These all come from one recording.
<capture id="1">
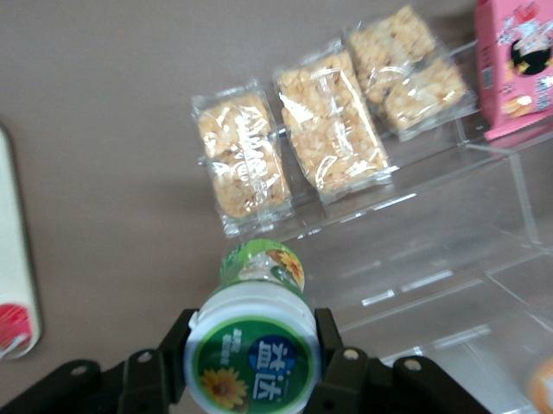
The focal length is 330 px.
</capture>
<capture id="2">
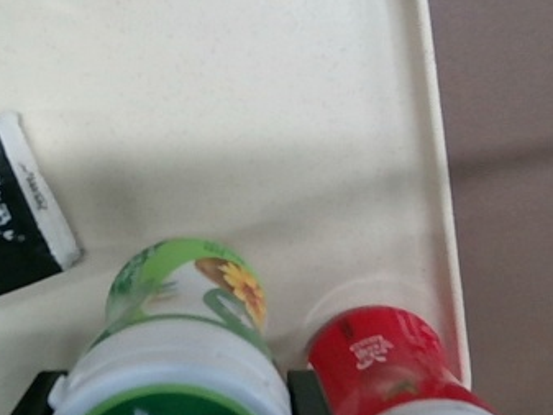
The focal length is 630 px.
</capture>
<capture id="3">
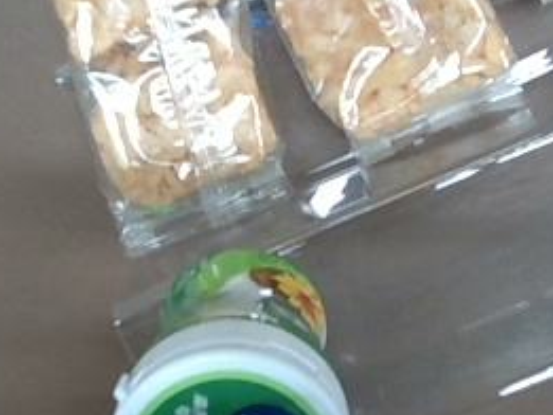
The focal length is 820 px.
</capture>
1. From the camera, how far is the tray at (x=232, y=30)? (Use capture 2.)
roughly 0.207 m
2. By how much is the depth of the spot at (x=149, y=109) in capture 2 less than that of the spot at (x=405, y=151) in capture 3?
0.106 m
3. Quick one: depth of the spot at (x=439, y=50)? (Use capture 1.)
roughly 0.273 m
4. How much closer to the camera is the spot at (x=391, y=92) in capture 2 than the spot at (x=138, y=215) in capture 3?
0.074 m
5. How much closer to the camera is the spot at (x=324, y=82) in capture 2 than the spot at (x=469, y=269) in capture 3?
0.134 m
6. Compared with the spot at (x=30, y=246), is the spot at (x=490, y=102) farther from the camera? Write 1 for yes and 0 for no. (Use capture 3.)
0
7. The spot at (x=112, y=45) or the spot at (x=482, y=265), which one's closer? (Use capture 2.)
the spot at (x=112, y=45)
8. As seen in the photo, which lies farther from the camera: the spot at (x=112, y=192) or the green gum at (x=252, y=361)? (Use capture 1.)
the spot at (x=112, y=192)
